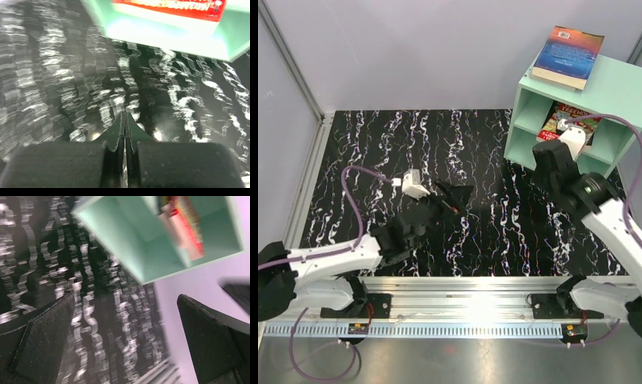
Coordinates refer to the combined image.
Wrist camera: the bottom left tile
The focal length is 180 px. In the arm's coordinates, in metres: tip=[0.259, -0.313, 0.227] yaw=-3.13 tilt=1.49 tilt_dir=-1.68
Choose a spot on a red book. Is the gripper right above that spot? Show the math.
Red book: pixel (186, 220)
Spot straight below the gripper: (6, 335)
Gap right in the image: about 0.189 m
Gap up in the image: about 0.264 m
Image right, in the arm's axes = (cos(yaw), sin(yaw)) = (cos(-3.13), sin(-3.13)) = (-1.000, -0.012)
Image up, in the arm's axes = (-sin(yaw), cos(yaw)) = (0.012, -1.000)
Move = gap right * image right + gap up * image up = 0.189 * (-1.000, -0.012) + 0.264 * (0.012, -1.000) = (-0.186, -0.266) m
Target = tip + move = (0.259, -0.313) + (-0.186, -0.266) = (0.073, -0.579) m
Length of the move = sqrt((-0.186)^2 + (-0.266)^2) = 0.325 m
Lined up (within 0.02 m)? 0.325 >= 0.02, so no
